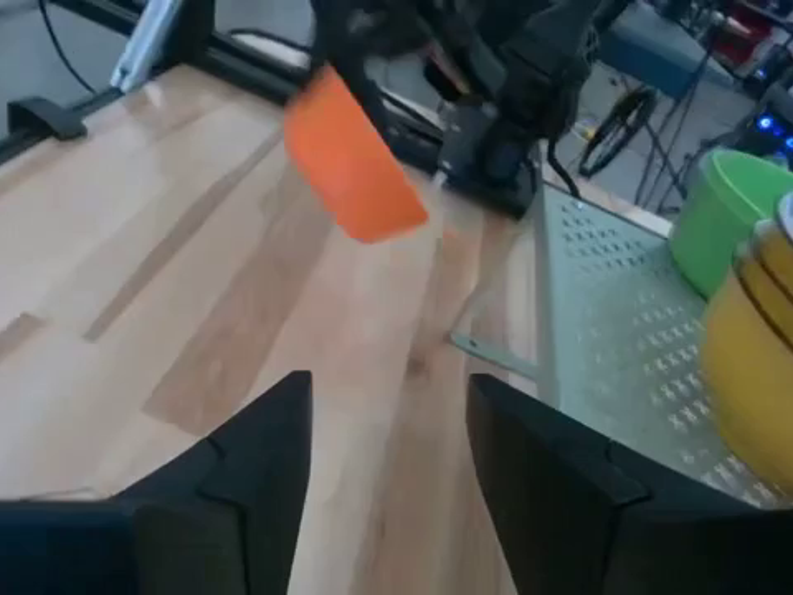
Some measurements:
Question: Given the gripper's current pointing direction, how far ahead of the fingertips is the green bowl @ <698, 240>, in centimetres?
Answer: 17.8

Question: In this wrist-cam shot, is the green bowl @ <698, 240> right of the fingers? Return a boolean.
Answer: True

